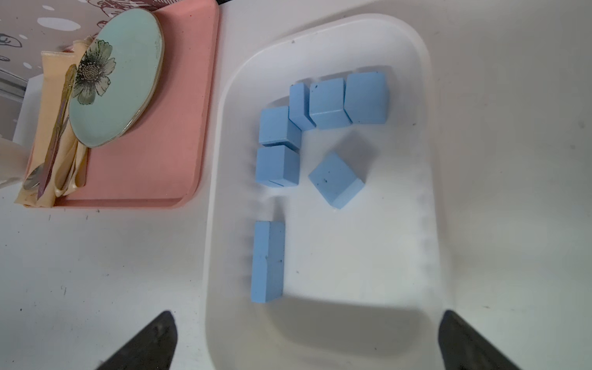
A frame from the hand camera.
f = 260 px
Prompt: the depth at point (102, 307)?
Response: Seen from the camera, point (102, 307) lies at a depth of 34.2cm.

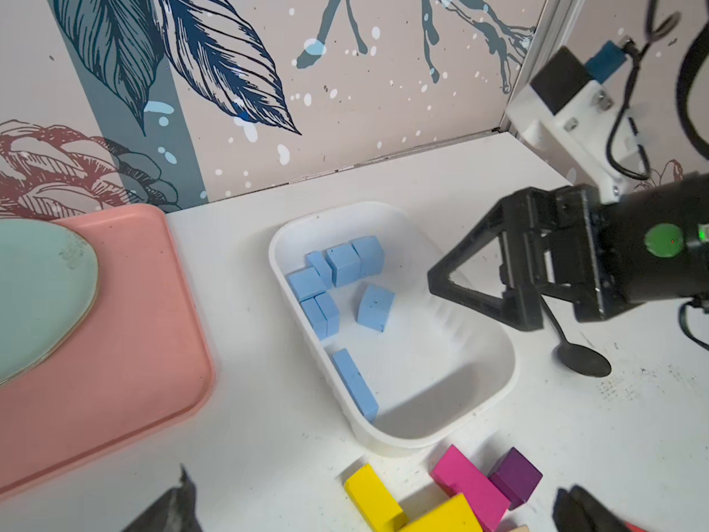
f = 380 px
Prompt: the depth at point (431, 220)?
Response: Seen from the camera, point (431, 220) lies at a depth of 52.5cm.

